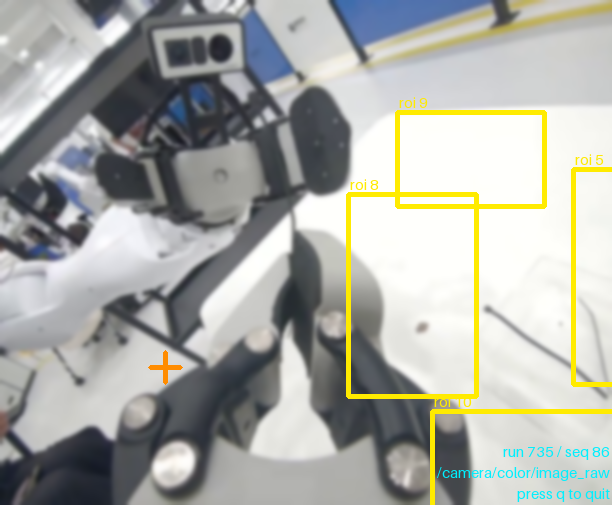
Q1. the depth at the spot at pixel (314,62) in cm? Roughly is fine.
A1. Its depth is about 360 centimeters.

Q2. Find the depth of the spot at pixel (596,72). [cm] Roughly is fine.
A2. It's roughly 129 centimeters from the lens.

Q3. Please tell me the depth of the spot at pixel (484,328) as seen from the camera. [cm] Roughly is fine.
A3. 30 centimeters or so.

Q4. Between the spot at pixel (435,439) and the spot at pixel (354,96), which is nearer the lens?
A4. Should be the spot at pixel (435,439).

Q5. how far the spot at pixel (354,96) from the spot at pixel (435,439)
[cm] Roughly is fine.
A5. About 303 centimeters apart.

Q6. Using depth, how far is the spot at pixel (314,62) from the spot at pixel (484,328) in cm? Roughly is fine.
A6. 400 centimeters or so.

